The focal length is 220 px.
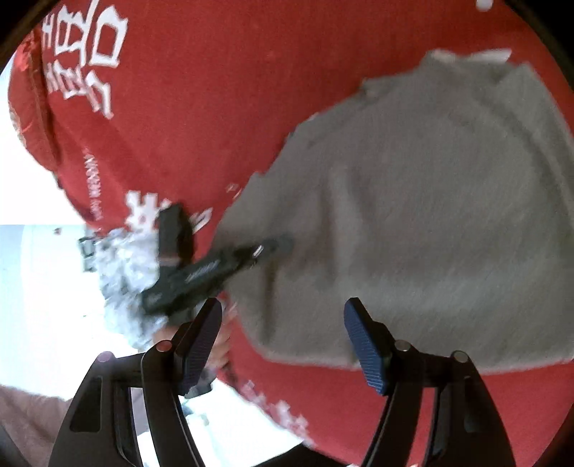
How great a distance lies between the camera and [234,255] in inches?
6.89

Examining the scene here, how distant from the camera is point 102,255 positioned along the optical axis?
0.701 metres

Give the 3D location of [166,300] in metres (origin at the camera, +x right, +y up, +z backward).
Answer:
(-0.103, -0.051, -0.169)

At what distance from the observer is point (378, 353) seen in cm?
7.1

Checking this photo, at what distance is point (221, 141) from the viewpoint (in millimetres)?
303

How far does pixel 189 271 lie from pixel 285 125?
227mm

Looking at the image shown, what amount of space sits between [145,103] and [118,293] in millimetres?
770

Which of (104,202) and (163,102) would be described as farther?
(104,202)

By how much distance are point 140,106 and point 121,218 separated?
0.553 metres

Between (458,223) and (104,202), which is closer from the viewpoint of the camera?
(458,223)

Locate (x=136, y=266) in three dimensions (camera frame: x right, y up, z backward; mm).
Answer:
(-516, -82, -646)

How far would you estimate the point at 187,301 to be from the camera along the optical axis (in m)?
0.187

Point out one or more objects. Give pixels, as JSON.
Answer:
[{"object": "folded fuzzy grey knit sweater", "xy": [423, 222]}]

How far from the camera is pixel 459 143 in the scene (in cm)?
11.9

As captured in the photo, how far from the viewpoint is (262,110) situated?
0.246m

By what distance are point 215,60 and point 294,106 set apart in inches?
4.59

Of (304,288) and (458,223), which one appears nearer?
(458,223)

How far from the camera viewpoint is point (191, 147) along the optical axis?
31.3 centimetres
